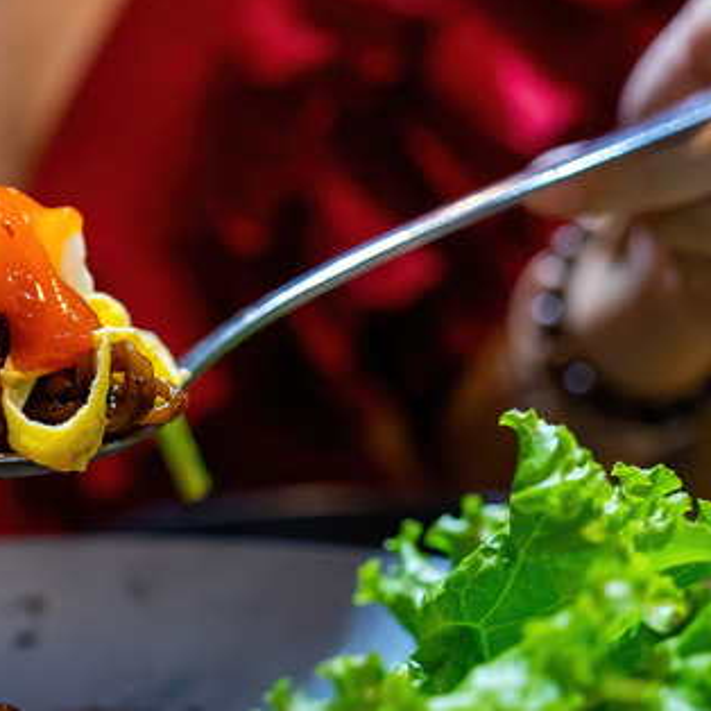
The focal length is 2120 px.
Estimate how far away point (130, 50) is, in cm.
49.1
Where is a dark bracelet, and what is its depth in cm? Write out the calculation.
Location: (574, 363)
Endpoints: (533, 266), (646, 424)
Size in the image = √((646 - 533)² + (424 - 266)²) = 194 px
True size ≈ 4.2 cm
Depth = focal length × true size / size in the image = 2120 × 4.2 / 194 = 45.9 cm
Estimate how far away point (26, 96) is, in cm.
50.8
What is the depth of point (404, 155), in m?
0.517
